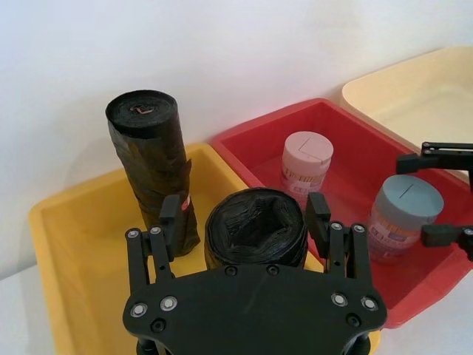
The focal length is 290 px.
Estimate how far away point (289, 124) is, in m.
0.384
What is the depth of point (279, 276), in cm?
9.8
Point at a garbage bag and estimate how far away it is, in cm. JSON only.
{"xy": [255, 230], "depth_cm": 13.2}
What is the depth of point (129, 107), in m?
0.198
